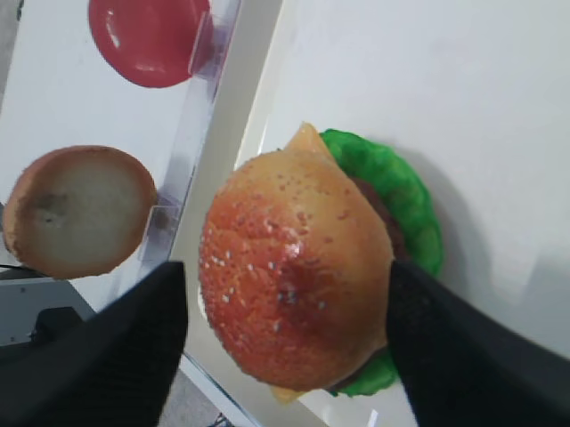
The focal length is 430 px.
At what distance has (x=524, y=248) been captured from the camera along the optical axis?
0.573 ft

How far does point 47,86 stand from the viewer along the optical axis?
0.503 meters

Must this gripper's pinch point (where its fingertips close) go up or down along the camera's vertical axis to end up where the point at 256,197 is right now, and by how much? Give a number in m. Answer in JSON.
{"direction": "up", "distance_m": 0.026}

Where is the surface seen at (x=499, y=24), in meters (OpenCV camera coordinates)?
(0.090, -0.075, 0.187)

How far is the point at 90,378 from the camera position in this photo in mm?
66

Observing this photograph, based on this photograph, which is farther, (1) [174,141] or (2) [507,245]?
(1) [174,141]

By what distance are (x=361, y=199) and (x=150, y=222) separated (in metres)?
0.218

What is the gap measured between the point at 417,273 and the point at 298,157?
2.89 inches

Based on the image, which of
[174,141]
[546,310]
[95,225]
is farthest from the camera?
[174,141]

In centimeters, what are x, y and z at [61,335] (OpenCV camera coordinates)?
(-21.6, 13.0, 41.9)

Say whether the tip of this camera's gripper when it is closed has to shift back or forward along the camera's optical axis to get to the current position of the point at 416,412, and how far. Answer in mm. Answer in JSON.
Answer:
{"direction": "back", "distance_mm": 21}

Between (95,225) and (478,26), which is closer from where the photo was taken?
(478,26)

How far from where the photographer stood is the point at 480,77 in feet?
0.625

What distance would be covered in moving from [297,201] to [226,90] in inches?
5.74

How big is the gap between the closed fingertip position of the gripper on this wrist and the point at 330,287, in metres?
0.023

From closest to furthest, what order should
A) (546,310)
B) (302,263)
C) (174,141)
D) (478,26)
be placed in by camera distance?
(302,263) < (546,310) < (478,26) < (174,141)

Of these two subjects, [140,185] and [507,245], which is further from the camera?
[140,185]

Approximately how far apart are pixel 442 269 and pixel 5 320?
906 mm

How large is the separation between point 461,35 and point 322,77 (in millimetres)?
77

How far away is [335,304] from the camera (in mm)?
140

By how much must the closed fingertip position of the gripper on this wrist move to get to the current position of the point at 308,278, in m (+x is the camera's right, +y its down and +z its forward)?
(0.007, 0.001, 0.019)

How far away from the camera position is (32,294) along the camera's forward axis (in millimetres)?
868

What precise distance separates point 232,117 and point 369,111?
0.093m

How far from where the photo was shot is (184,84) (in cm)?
33.9

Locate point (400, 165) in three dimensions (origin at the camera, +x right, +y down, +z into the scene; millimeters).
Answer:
(48, -15, 185)

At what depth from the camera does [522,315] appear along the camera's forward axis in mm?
174

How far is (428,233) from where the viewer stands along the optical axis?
0.572 ft
